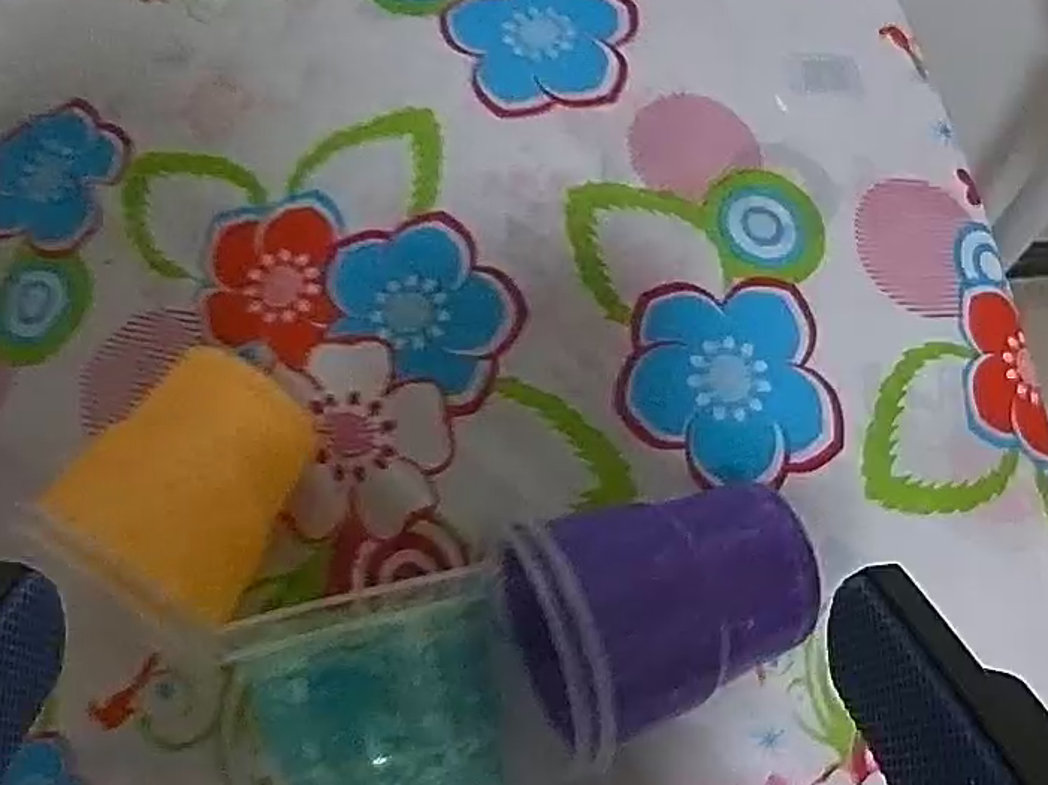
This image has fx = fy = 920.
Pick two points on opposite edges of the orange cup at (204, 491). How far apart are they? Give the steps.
Real size ≈ 5.9 cm
Opposite edges: (118, 420), (273, 549)
Apparent size = sqrt((273 - 118)^2 + (549 - 420)^2) = 202 px
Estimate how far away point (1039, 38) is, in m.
0.694
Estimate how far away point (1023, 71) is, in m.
0.732
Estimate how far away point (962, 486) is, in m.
0.282
